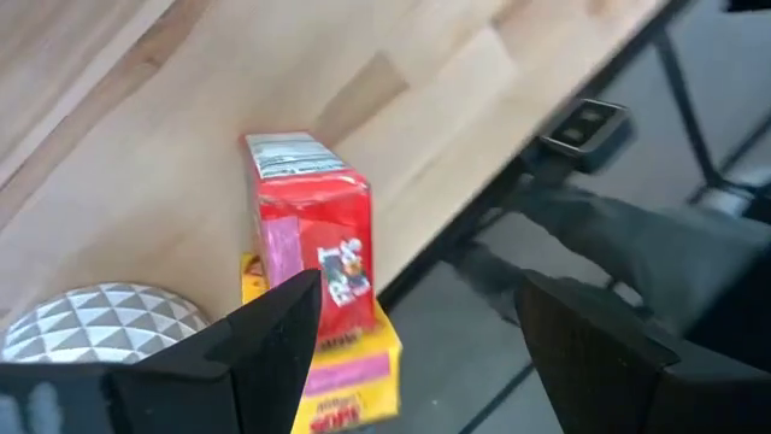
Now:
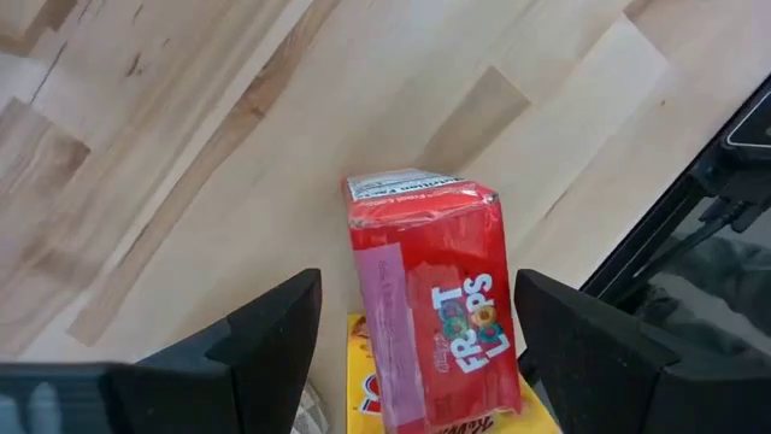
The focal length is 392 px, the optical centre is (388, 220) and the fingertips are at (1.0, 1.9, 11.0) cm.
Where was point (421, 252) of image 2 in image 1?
[311, 223]
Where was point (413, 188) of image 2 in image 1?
[308, 170]
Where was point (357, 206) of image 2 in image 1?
[263, 185]
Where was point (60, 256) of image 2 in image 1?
out of view
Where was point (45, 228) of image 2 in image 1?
out of view
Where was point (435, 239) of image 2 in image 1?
[322, 214]
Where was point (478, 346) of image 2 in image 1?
[348, 287]
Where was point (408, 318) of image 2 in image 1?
[300, 268]
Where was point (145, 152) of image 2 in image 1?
[20, 84]
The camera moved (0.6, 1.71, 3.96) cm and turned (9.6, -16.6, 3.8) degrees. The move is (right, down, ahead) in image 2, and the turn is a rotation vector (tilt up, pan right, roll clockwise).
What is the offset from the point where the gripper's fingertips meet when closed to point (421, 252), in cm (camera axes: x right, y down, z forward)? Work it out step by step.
In image 1: (311, 223)
Lens distortion: small
With the camera's turn undone = (311, 223) rotated by (-9.6, 16.6, -3.8) degrees = (428, 291)
Parallax in y = 291 − 252 = 39 px
Pixels from centre = 291 − 220 = 71 px
Depth = (focal length × move down − pixels from centre × move ahead) / parallax = (392 × 1.71 − 71 × 3.96) / 39 = (670.32 − 281.16) / 39 = 389.16 / 39 = 10.0 cm
Right of the camera = (x − centre x) × depth / focal length = (421 − 388) × 10.0 / 392 = 0.8 cm
Down from the camera = (y − centre y) × depth / focal length = (252 − 220) × 10.0 / 392 = 0.8 cm
Offset = (right, down, depth) − fingertips = (0.8, 0.8, 10.0) − (1.0, 1.9, 11.0) = (-0.2, -1.1, -1.0) cm
Between the fingers? maybe
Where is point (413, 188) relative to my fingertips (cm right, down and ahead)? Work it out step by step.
In image 1: (308, 170)
Lens distortion: small
With the camera's turn undone = (308, 170) rotated by (-9.6, 16.6, -3.8) degrees = (422, 238)
Parallax in y = 238 − 188 = 50 px
Pixels from centre = 238 − 220 = 18 px
Depth = (focal length × move down − pixels from centre × move ahead) / parallax = (392 × 1.71 − 18 × 3.96) / 50 = (670.32 − 71.28) / 50 = 599.04 / 50 = 12.0 cm
Right of the camera = (x − centre x) × depth / focal length = (413 − 388) × 12.0 / 392 = 0.8 cm
Down from the camera = (y − centre y) × depth / focal length = (188 − 220) × 12.0 / 392 = -1.0 cm
Offset = (right, down, depth) − fingertips = (0.8, -1.0, 12.0) − (1.0, 1.9, 11.0) = (-0.2, -2.9, 1.0) cm
Between the fingers? no
